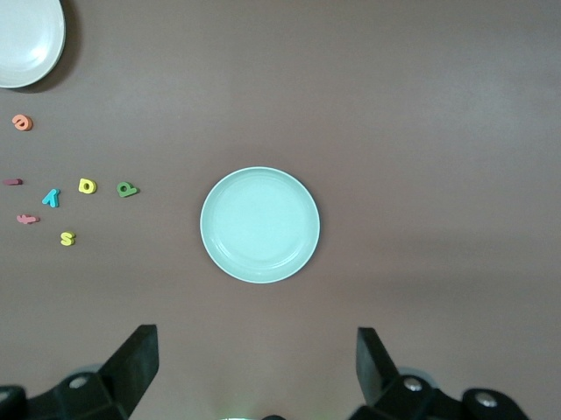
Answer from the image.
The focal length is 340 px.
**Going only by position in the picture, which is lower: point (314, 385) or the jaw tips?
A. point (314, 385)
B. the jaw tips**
A

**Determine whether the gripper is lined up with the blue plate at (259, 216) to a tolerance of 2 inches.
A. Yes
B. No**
A

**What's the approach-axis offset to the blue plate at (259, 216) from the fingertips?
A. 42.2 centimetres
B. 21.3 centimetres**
A

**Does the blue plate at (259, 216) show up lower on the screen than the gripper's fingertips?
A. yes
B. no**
B

